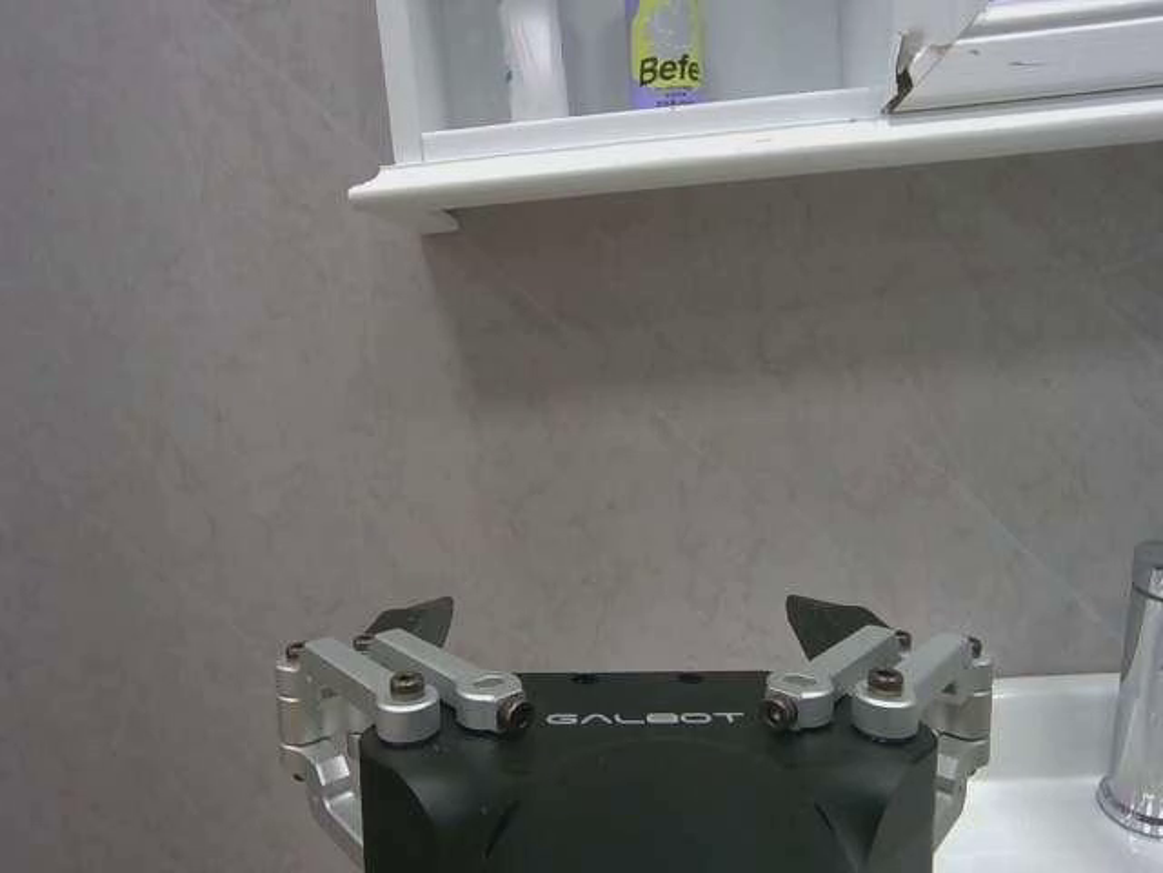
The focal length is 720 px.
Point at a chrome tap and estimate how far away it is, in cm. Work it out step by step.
Location: (1133, 786)
Edge pixels: (1130, 588), (1130, 830)
Size in pixels = 830 − 588 = 242 px
True size ≈ 16.5 cm
Depth = focal length × true size ÷ size in pixels = 720 × 16.5 ÷ 242 = 49.1 cm
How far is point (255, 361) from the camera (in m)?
0.546
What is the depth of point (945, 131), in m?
0.371
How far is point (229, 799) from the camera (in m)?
0.615
